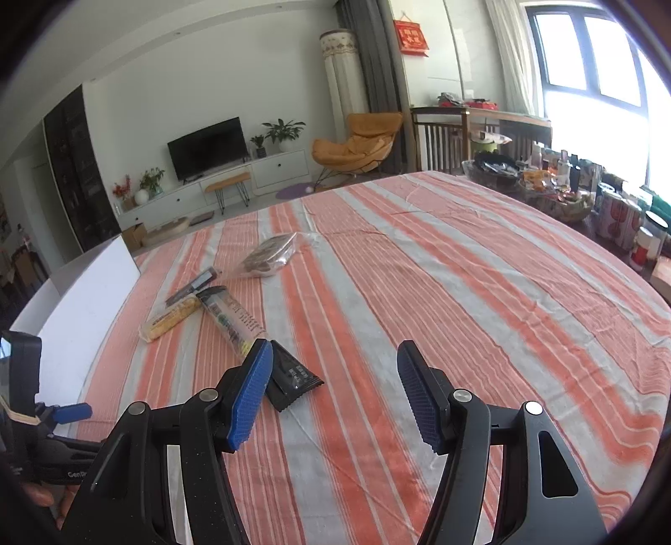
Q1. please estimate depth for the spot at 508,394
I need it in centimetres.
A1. about 15.1 centimetres

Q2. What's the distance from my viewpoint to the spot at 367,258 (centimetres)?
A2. about 34.3 centimetres

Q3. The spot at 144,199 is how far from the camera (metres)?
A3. about 2.316 metres

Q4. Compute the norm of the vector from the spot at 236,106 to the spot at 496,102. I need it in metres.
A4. about 3.019 metres

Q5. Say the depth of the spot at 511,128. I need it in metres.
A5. about 2.059 metres

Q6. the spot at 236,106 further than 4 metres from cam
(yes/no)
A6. no

